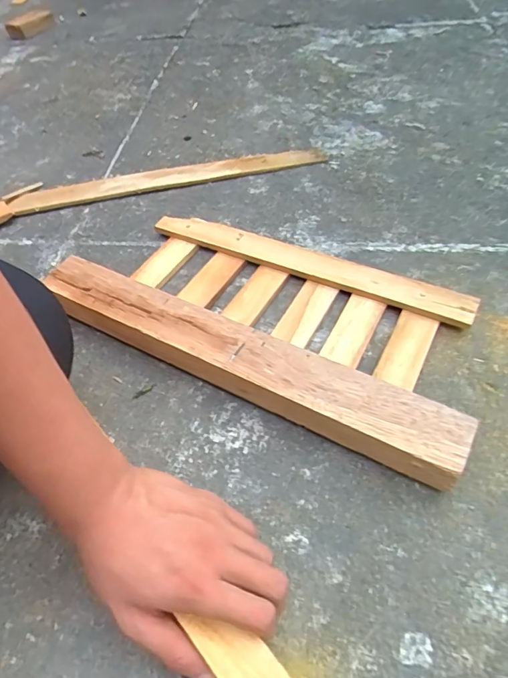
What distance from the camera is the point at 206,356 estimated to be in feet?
1.358

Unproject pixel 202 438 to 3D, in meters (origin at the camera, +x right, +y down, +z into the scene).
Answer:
(-0.047, 0.092, 0.414)

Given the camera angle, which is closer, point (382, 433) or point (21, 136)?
point (382, 433)

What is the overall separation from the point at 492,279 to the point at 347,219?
7.94 inches

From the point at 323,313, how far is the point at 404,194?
0.924 ft

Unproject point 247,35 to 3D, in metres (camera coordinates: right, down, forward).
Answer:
(-0.017, -0.817, 1.213)

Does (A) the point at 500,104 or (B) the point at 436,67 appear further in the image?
(B) the point at 436,67

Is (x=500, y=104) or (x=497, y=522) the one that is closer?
(x=497, y=522)

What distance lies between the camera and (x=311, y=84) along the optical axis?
954mm

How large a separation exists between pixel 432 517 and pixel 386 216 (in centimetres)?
41.8

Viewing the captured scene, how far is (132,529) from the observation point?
0.283 meters

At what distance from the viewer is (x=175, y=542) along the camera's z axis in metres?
0.283

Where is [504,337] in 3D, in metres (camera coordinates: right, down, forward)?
(0.271, -0.001, 0.487)

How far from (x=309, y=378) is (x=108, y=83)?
2.882 feet

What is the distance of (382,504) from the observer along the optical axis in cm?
37.2

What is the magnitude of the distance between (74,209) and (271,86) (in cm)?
51.4

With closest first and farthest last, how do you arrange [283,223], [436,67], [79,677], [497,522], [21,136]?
[79,677] < [497,522] < [283,223] < [21,136] < [436,67]

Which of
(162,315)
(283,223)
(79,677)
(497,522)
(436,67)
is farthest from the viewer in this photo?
(436,67)

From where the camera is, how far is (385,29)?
128.6 centimetres

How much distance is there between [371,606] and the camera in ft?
1.070

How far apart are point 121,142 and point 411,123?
0.529 m

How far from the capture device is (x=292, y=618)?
1.054 feet

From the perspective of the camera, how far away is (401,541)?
0.353 meters
